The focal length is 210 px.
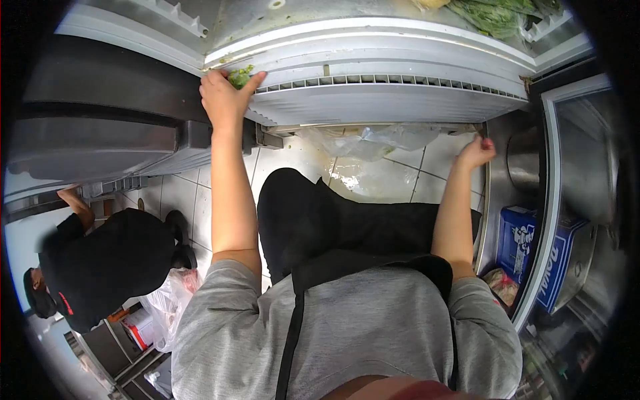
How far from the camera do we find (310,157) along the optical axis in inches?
28.85

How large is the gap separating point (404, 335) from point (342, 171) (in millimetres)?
614

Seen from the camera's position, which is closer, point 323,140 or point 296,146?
point 323,140

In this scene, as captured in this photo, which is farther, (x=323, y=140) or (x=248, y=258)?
(x=323, y=140)

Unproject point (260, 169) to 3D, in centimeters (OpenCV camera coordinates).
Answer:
(-23.0, -13.0, 77.5)

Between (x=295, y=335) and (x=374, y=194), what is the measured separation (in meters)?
0.618

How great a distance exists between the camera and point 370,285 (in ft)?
0.687

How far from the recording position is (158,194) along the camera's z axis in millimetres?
916

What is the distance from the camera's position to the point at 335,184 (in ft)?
2.388

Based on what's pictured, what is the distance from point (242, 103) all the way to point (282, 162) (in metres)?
0.489

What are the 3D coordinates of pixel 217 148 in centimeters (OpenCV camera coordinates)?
(-15.0, -8.0, 26.8)

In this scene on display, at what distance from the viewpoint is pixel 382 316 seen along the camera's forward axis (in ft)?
0.600

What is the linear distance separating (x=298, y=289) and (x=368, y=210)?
1.144ft

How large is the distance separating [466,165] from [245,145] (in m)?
0.540

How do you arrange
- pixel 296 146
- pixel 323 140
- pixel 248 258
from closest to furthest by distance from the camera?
pixel 248 258, pixel 323 140, pixel 296 146

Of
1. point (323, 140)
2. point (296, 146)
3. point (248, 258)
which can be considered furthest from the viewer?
point (296, 146)

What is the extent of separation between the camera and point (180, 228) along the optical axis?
75.9 cm

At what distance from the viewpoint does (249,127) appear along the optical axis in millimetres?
523

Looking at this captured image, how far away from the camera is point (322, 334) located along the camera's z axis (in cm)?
15.5

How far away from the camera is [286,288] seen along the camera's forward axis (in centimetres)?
21.6

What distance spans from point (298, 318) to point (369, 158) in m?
0.612

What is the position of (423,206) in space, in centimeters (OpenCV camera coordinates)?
(28.0, 1.0, 50.4)
